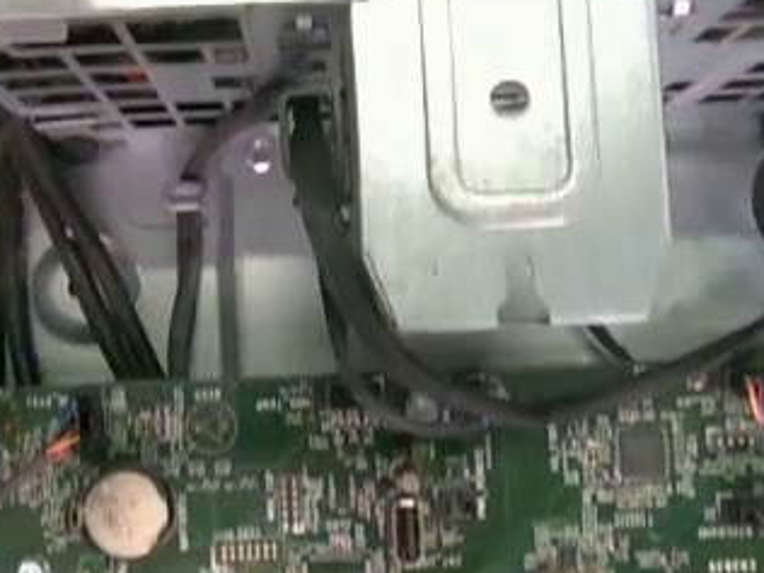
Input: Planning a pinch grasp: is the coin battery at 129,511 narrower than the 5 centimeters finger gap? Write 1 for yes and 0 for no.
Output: 1
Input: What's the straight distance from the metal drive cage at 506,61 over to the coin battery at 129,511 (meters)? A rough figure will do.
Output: 0.13
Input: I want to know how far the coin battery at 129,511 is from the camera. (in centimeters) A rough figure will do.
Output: 22
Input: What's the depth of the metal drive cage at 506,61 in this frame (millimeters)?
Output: 151
